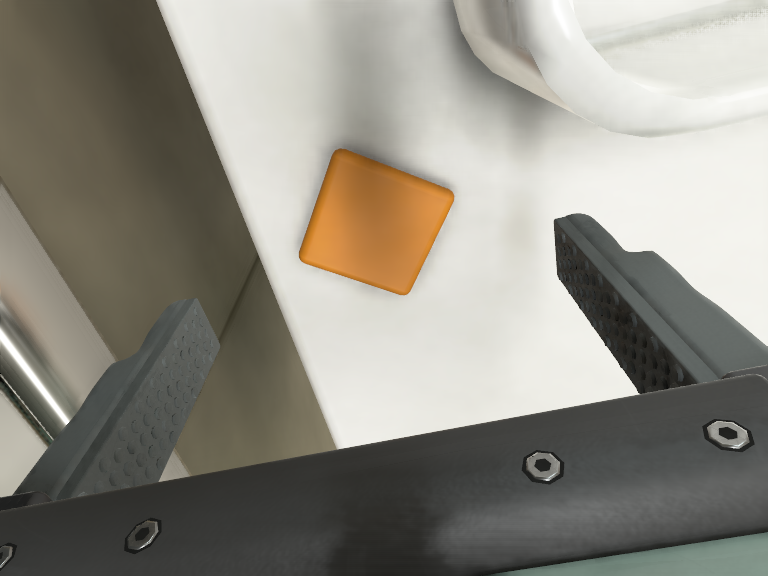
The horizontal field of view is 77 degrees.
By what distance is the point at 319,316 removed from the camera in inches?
8.99

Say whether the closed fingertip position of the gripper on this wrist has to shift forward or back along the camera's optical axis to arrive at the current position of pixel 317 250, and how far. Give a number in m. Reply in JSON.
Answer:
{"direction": "forward", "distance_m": 0.050}

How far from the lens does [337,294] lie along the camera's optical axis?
0.223 m

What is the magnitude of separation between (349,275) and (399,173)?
0.049m

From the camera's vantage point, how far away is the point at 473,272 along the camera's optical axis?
219mm

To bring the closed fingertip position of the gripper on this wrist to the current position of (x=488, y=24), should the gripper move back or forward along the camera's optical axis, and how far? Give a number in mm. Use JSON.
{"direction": "back", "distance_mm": 29}

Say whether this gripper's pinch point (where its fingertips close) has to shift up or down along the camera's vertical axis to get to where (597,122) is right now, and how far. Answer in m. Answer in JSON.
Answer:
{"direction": "up", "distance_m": 0.035}

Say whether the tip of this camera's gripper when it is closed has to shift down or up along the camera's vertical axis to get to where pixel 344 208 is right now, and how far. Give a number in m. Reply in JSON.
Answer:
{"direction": "up", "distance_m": 0.031}

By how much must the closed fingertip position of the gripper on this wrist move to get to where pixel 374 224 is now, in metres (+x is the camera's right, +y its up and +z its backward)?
(-0.001, 0.025, -0.045)

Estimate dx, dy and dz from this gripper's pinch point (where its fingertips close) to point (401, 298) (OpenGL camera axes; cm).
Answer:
(1.1, -0.5, -7.2)

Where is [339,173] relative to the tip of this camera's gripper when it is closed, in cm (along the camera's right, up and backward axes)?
(-1.5, 4.3, -3.4)

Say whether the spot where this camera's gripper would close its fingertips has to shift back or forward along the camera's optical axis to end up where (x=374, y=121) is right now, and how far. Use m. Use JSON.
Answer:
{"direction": "forward", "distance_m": 0.033}

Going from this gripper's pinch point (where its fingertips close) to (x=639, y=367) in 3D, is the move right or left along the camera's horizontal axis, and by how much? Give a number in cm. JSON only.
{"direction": "right", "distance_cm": 5.5}

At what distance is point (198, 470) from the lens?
299 millimetres

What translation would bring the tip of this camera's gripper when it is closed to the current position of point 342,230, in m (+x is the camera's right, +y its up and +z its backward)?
(-0.014, 0.023, -0.046)

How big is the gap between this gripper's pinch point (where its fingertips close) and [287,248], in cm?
7.2

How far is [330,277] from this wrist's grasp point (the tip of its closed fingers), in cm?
6.9

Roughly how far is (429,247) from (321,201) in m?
0.049

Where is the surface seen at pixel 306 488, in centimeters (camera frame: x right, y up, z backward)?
(-1.0, -2.6, -6.2)

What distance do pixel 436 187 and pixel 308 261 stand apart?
61 millimetres
